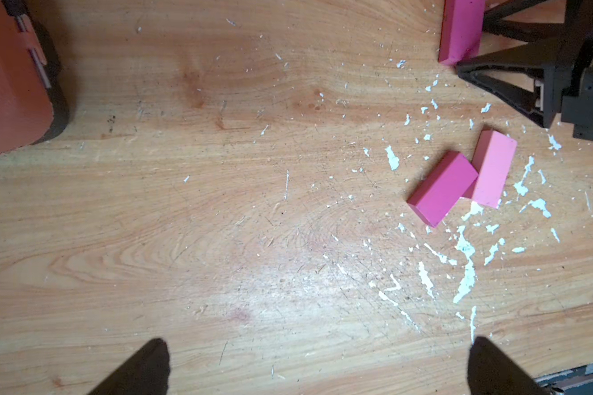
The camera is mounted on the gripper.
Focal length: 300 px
Query: What is the depth gap between the gripper fingertips and the loose magenta block near (442, 187), along the approach direction only? (in centimeters) Leave out the unit.
Result: 16.3
Query: Say whether the arm needs to shift left or right to align with the loose magenta block near (442, 187).
Result: right
